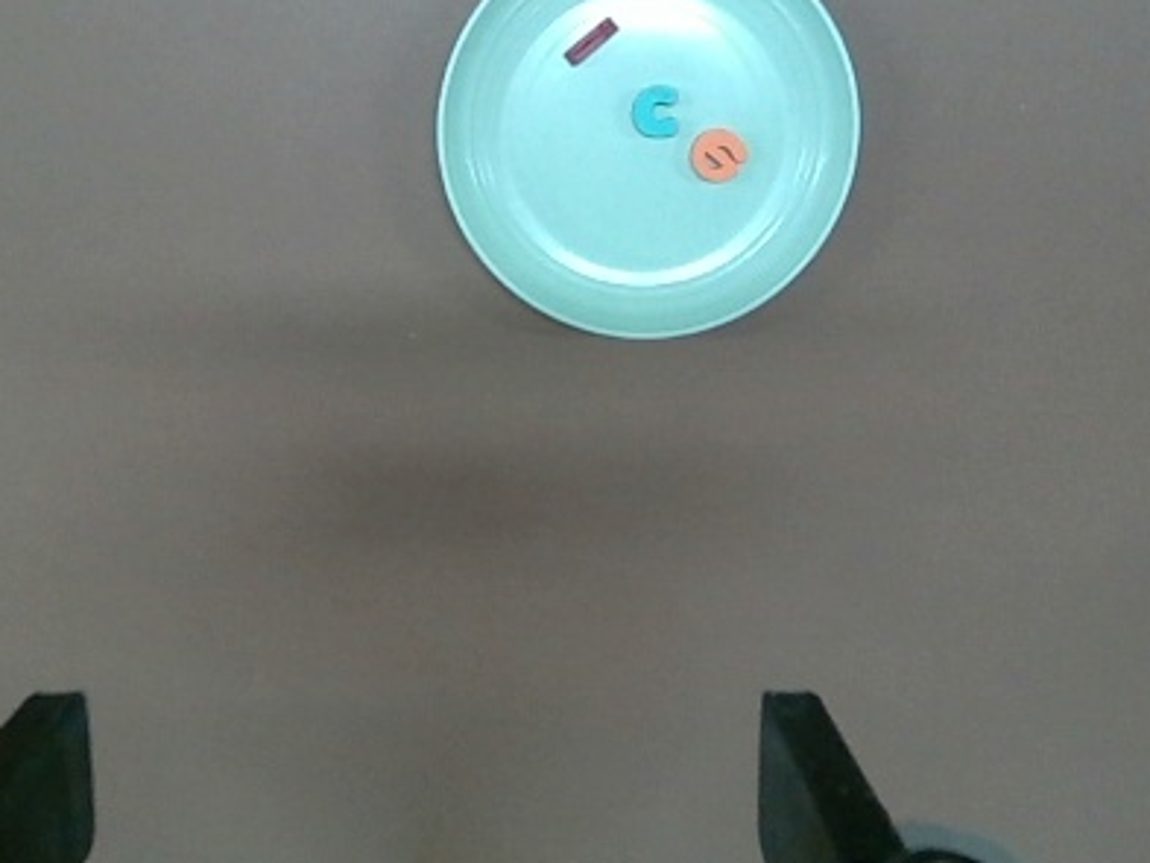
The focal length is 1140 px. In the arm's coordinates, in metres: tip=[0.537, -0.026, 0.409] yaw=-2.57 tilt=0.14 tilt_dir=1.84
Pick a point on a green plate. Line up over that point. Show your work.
Green plate: pixel (566, 244)
Spot straight below the gripper: (513, 235)
Gap right in the image ~ 0.026 m
Gap up in the image ~ -0.006 m
Image right, in the arm's axes = (cos(yaw), sin(yaw)) = (cos(-2.57), sin(-2.57)) = (-0.841, -0.541)
Image up, in the arm's axes = (-sin(yaw), cos(yaw)) = (0.541, -0.841)
Move = gap right * image right + gap up * image up = 0.026 * (-0.841, -0.541) + (-0.006) * (0.541, -0.841) = (-0.025, -0.009) m
New position = tip + move = (0.537, -0.026) + (-0.025, -0.009) = (0.512, -0.035) m
Length of the move = sqrt((-0.025)**2 + (-0.009)**2) = 0.027 m
Lined up already (within 0.02 m)? 0.027 >= 0.02, so no
